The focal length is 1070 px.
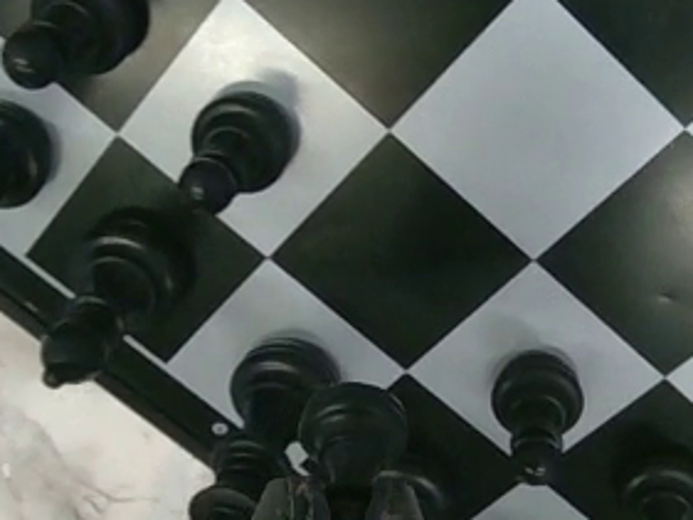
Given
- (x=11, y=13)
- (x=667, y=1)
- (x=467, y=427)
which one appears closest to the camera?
(x=667, y=1)

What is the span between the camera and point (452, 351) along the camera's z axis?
0.608ft

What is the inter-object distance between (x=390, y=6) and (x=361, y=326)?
5.5 cm

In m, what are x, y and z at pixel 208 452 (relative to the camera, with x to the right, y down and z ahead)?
(-0.027, 0.037, 0.207)

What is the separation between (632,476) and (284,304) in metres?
0.069

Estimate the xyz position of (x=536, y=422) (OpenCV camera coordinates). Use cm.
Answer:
(3.2, 2.8, 17.9)

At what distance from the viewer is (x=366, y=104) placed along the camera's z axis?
0.550ft

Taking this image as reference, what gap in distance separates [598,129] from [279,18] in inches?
1.99

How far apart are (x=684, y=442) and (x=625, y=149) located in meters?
0.057

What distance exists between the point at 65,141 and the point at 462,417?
0.083 metres

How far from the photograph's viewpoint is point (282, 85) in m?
0.169

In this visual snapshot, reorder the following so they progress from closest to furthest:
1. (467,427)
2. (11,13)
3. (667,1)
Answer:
(667,1)
(11,13)
(467,427)

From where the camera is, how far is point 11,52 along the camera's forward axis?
150 millimetres

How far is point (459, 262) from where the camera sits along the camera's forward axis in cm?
17.7

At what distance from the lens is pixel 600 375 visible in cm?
18.2

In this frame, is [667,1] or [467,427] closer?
[667,1]

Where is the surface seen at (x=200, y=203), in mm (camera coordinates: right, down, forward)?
(-20, -8, 154)

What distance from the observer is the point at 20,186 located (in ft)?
0.590

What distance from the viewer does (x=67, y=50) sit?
161 millimetres

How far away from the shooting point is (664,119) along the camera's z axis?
16.0 centimetres

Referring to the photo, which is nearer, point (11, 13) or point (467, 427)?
point (11, 13)

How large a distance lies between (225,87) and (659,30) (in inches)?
2.59
